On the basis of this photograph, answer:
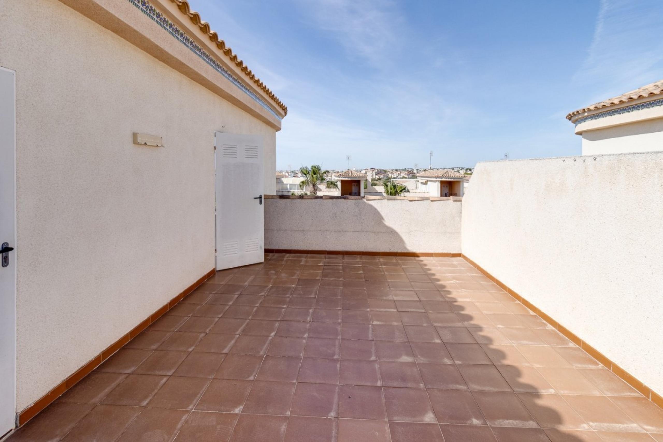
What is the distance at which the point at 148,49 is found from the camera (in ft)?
10.2

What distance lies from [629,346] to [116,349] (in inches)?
159

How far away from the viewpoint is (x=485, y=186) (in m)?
5.20

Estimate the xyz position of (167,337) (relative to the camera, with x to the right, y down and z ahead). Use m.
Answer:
(-1.53, 1.10, 3.01)

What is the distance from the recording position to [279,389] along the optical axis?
2256mm

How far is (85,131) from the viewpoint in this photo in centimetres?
239

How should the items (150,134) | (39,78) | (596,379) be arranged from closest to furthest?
(39,78)
(596,379)
(150,134)

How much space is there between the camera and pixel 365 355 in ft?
8.94

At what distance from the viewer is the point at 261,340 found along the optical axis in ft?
9.80

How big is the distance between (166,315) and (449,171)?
24750 millimetres

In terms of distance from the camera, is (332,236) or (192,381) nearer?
(192,381)

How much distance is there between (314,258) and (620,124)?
659 cm

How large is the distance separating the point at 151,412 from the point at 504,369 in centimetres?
254

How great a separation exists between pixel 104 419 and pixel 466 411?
223cm

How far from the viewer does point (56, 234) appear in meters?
2.16

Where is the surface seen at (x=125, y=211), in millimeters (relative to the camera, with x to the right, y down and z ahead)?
(-1844, -85, 2875)

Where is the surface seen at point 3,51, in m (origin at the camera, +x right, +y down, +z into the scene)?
(-1.80, -0.93, 1.77)

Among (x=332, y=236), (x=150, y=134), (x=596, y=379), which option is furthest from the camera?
(x=332, y=236)

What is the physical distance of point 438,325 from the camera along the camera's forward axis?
10.9 ft

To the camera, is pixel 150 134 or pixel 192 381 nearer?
pixel 192 381

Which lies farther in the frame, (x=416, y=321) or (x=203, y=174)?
(x=203, y=174)

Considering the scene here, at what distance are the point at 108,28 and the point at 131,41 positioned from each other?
0.93 ft

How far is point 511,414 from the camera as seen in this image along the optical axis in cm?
201
